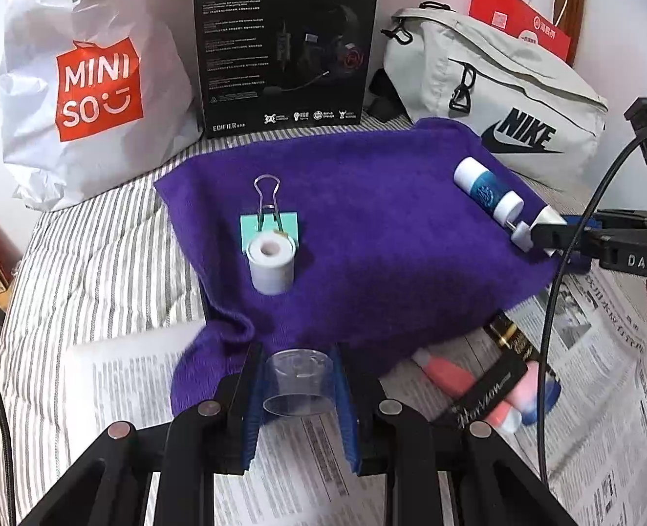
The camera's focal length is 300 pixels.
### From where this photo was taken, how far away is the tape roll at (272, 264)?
17.3 cm

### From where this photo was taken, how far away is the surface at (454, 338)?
18.5 cm

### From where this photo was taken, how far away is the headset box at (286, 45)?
27.3 cm

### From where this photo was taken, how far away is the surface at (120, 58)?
15.9 cm

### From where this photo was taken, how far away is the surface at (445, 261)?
22.6 cm

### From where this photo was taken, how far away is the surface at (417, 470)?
5.2 cm

